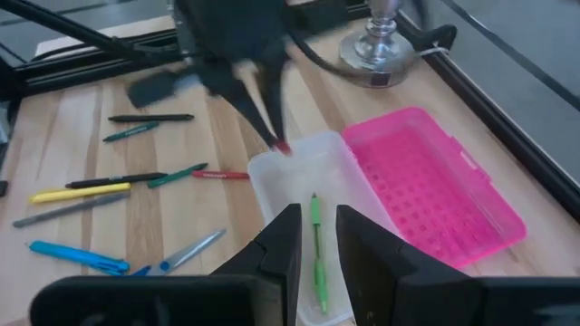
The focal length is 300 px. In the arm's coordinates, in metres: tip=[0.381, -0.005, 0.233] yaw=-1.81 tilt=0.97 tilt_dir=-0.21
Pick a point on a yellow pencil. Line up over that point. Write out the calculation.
Yellow pencil: at (69, 194)
Where the gripper would land: (310, 314)
Gap right in the image: about -0.328 m
Gap up in the image: about 0.150 m
Image right, in the arm's axes = (cos(yaw), sin(yaw)) = (cos(-1.81), sin(-1.81)) = (-0.237, -0.972)
Image up, in the arm's axes = (-sin(yaw), cos(yaw)) = (0.972, -0.237)
Move = gap right * image right + gap up * image up = -0.328 * (-0.237, -0.972) + 0.150 * (0.972, -0.237) = (0.224, 0.283) m
Goal = tip + move = (0.381, -0.005) + (0.224, 0.283) = (0.605, 0.278) m
Length of the move = sqrt(0.224^2 + 0.283^2) = 0.361 m
Already lined up (within 0.02 m)? 0.361 >= 0.02, so no
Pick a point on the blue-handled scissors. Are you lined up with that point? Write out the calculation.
Blue-handled scissors: at (168, 263)
Where the gripper would land: (310, 314)
Gap right in the image: about -0.166 m
Gap up in the image: about 0.054 m
Image right, in the arm's axes = (cos(yaw), sin(yaw)) = (cos(-1.81), sin(-1.81)) = (-0.237, -0.972)
Image up, in the arm's axes = (-sin(yaw), cos(yaw)) = (0.972, -0.237)
Move = gap right * image right + gap up * image up = -0.166 * (-0.237, -0.972) + 0.054 * (0.972, -0.237) = (0.092, 0.149) m
Goal = tip + move = (0.381, -0.005) + (0.092, 0.149) = (0.473, 0.144) m
Length of the move = sqrt(0.092^2 + 0.149^2) = 0.175 m
Lined up (within 0.02 m)? 0.175 >= 0.02, so no
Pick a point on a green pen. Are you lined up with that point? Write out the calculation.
Green pen: at (154, 184)
Where the gripper would land: (310, 314)
Gap right in the image: about -0.212 m
Gap up in the image: about 0.165 m
Image right, in the arm's axes = (cos(yaw), sin(yaw)) = (cos(-1.81), sin(-1.81)) = (-0.237, -0.972)
Image up, in the arm's axes = (-sin(yaw), cos(yaw)) = (0.972, -0.237)
Move = gap right * image right + gap up * image up = -0.212 * (-0.237, -0.972) + 0.165 * (0.972, -0.237) = (0.211, 0.167) m
Goal = tip + move = (0.381, -0.005) + (0.211, 0.167) = (0.592, 0.162) m
Length of the move = sqrt(0.211^2 + 0.167^2) = 0.269 m
Lined up (within 0.02 m)? 0.269 >= 0.02, so no
